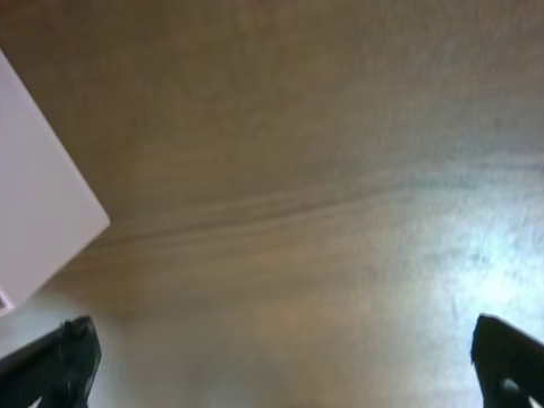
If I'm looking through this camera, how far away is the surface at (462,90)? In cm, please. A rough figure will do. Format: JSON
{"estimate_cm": 23}
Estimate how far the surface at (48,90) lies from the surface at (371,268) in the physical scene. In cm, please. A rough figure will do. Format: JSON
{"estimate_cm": 26}
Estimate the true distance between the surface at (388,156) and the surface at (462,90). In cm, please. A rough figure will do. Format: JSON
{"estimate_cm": 6}
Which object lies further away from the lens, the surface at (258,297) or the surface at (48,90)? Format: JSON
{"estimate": "surface at (258,297)"}
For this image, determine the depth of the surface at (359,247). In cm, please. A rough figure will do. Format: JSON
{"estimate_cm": 27}
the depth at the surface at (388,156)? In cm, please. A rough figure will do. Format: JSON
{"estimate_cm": 25}
